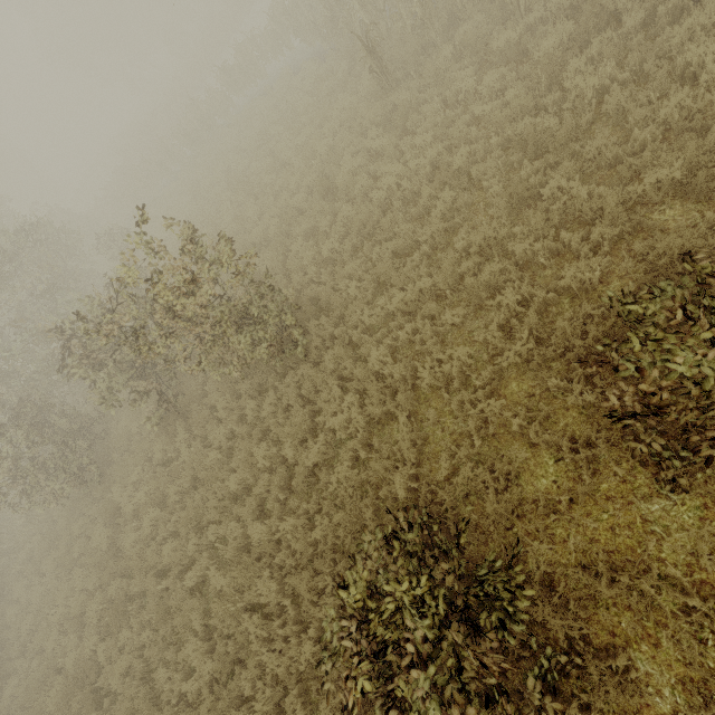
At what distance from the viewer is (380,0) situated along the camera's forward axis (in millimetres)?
11656

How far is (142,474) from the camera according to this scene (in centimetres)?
1080

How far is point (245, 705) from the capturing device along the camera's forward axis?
5980 mm

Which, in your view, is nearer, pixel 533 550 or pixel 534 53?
pixel 533 550

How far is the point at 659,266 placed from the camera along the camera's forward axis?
4.77m

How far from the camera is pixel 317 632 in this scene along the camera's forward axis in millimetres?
5824

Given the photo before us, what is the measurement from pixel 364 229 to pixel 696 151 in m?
6.10

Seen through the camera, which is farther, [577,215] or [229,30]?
[229,30]

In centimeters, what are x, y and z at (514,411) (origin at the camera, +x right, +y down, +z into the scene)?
(236, 82, 538)

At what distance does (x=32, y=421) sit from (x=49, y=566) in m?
4.89

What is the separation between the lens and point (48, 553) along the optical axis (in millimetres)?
12867

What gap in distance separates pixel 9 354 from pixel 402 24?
673 inches

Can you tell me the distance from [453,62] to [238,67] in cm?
1582

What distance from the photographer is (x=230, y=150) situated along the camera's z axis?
17.3 metres

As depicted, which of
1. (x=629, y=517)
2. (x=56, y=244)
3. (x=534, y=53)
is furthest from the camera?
(x=56, y=244)

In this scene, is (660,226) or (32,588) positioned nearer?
(660,226)

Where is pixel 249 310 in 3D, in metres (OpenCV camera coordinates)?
(-2.38, -1.05, 7.90)

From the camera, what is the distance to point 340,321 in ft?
28.0

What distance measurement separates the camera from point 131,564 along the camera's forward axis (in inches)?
348

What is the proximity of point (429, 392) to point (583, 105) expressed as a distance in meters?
5.97

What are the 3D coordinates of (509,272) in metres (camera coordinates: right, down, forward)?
(2.67, -1.50, 6.25)

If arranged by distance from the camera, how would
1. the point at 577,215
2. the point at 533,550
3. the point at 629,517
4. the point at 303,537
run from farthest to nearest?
1. the point at 303,537
2. the point at 577,215
3. the point at 533,550
4. the point at 629,517
